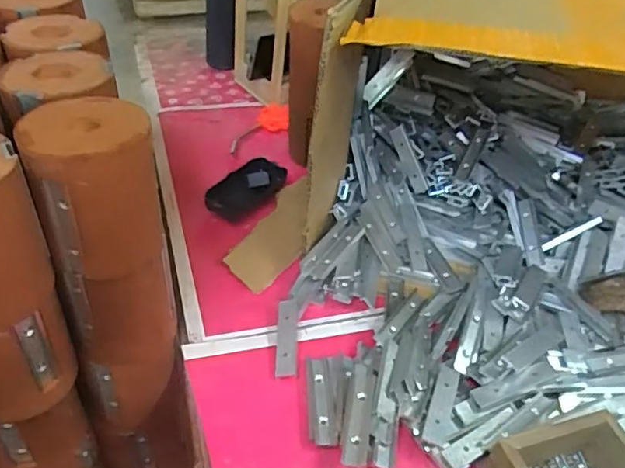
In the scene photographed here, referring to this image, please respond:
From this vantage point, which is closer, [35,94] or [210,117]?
[35,94]

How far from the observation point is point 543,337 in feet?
1.646

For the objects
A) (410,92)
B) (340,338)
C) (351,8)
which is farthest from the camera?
(410,92)

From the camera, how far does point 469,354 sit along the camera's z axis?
504 millimetres

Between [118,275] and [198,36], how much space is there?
72.3 centimetres

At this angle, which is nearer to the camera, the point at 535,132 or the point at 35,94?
the point at 35,94

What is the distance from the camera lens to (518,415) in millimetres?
453

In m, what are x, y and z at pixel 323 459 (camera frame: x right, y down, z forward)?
(0.009, 0.174, 0.422)

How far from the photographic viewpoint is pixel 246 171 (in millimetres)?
656

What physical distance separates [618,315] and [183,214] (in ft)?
1.553

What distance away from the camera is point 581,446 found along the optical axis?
1.410 ft

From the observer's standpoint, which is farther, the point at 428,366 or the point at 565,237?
the point at 565,237

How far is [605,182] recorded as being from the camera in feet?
2.040

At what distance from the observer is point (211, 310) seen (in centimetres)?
52.2

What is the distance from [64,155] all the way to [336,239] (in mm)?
314

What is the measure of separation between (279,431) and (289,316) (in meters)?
0.110

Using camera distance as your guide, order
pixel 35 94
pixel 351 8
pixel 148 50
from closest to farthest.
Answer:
pixel 35 94 < pixel 351 8 < pixel 148 50

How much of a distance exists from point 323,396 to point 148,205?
0.719 feet

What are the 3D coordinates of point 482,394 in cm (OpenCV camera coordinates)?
(14.2, 13.5, 45.6)

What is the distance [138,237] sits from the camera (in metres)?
0.367

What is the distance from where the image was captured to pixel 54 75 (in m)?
0.391

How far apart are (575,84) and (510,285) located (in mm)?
371

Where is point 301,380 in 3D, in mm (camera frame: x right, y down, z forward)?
(-10, 126, 468)
